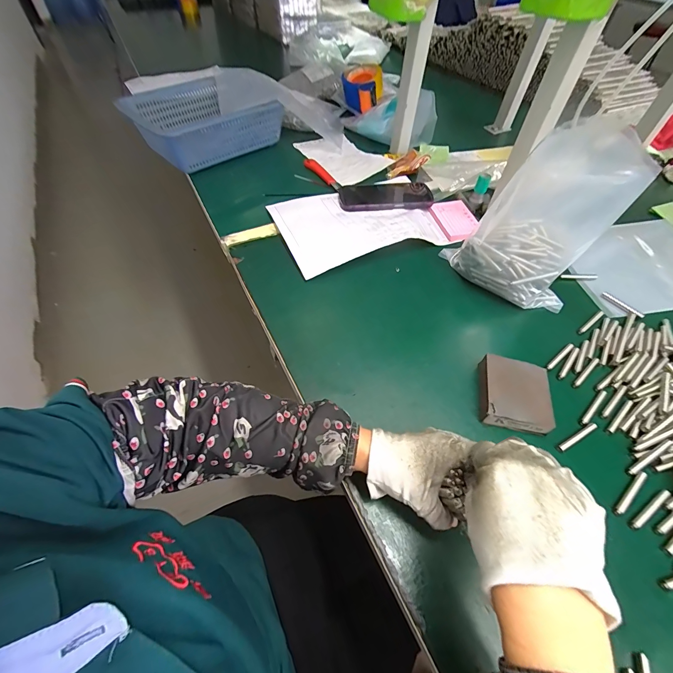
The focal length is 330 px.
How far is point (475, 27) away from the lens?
41.54 inches

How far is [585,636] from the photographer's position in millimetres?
169

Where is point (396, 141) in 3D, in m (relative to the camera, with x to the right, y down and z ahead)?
(0.132, -0.433, 0.738)

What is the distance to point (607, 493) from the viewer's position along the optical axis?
1.090 ft

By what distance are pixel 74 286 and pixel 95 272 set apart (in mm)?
154

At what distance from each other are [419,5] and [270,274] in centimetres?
49.8

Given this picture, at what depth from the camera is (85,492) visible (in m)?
0.206

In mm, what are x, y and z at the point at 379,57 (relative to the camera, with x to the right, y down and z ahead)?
(162, -1046, 1247)

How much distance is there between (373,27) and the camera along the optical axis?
1.543 metres

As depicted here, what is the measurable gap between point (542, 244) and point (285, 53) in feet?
4.811

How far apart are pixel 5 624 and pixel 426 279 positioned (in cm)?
51.3

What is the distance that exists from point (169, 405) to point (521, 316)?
47.4 centimetres

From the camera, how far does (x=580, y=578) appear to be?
0.178m

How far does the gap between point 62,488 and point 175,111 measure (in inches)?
33.51

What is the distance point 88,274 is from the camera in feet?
5.576

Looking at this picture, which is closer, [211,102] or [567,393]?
[567,393]

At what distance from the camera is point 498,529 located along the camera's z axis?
19.9 centimetres

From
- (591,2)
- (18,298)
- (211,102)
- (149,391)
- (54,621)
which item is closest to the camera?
(54,621)

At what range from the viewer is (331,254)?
0.571 metres

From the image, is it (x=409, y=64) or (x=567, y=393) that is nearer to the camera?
(x=567, y=393)

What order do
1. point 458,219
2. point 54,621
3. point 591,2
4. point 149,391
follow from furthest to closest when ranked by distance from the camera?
point 458,219 → point 591,2 → point 149,391 → point 54,621

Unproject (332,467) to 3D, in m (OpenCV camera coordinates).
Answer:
(-0.003, 0.114, 0.289)

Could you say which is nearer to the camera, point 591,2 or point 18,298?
point 591,2
